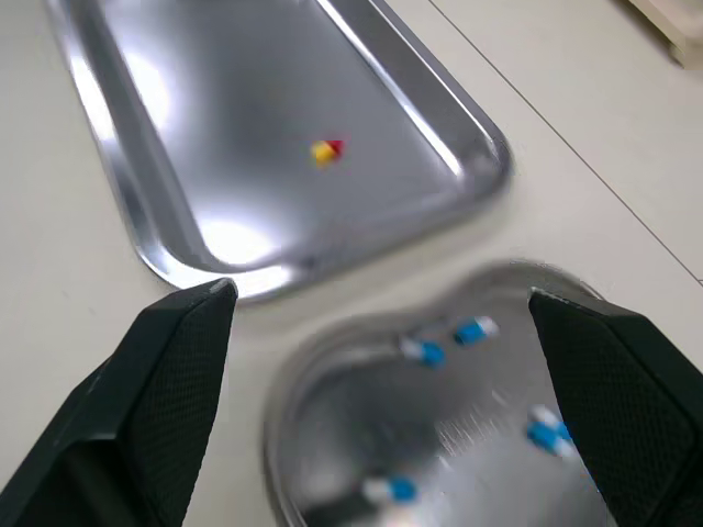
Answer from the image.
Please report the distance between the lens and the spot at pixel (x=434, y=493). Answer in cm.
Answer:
17.9 cm
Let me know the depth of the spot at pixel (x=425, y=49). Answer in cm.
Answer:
28.3 cm
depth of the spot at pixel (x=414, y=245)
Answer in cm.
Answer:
23.7 cm
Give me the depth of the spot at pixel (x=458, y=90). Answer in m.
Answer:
0.269 m
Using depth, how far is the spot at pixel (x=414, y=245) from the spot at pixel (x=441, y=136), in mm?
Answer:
84 mm
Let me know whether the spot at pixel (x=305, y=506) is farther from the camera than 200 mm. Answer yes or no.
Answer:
no
